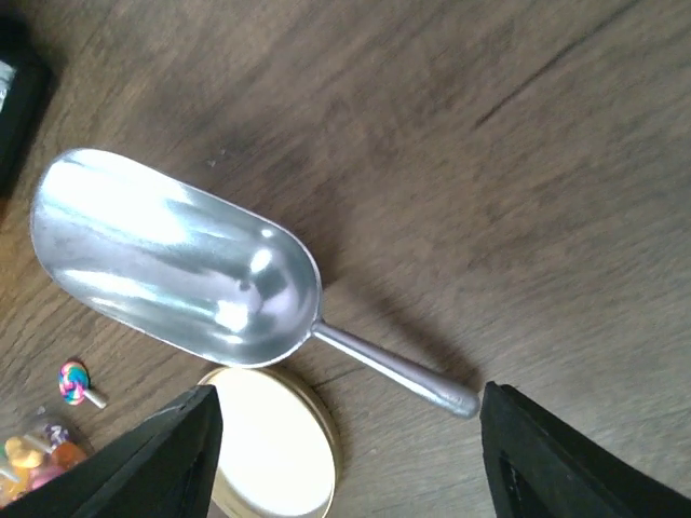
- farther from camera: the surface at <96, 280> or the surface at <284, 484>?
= surface at <284, 484>
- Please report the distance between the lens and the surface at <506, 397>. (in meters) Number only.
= 0.083
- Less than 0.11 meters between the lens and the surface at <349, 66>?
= No.
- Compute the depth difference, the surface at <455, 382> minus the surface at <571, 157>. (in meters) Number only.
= 0.025
